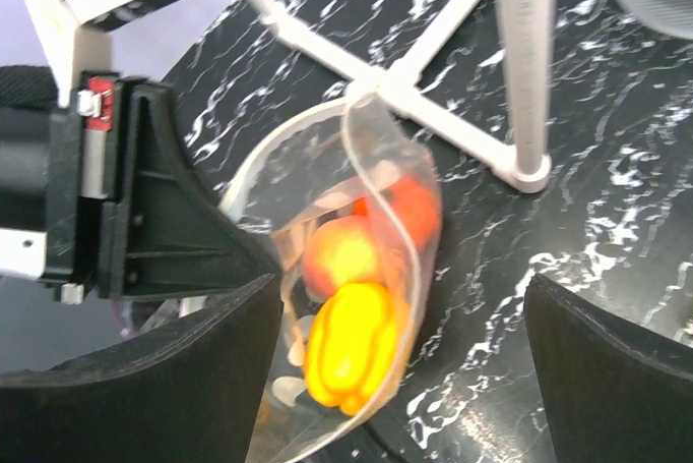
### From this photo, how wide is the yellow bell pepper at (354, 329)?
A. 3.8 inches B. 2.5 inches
B. 2.5 inches

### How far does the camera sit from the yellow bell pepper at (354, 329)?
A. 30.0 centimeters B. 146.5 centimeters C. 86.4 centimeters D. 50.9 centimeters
A. 30.0 centimeters

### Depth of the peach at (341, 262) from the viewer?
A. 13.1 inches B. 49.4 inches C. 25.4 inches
A. 13.1 inches

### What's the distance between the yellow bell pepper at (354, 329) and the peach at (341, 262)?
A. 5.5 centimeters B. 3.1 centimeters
A. 5.5 centimeters

